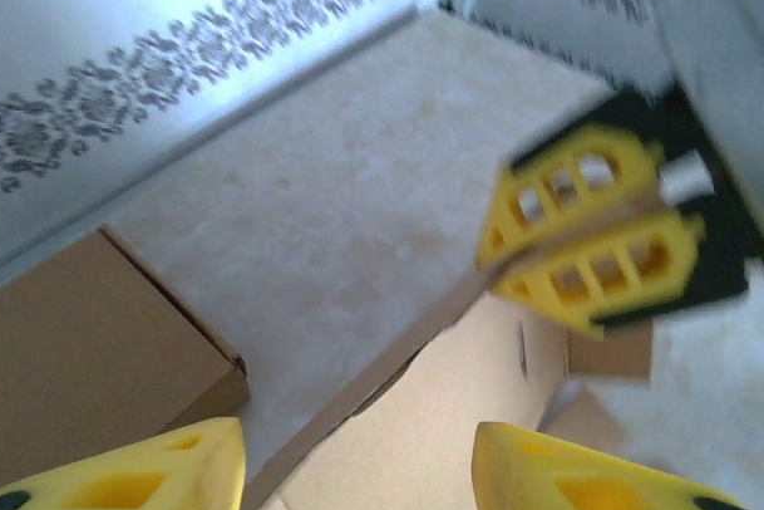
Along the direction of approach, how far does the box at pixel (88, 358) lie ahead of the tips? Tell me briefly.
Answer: 16.6 centimetres.
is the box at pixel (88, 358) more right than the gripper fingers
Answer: nope
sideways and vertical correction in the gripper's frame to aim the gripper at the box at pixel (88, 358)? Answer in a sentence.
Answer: Move the gripper 15.9 centimetres to the left and 10.5 centimetres down.
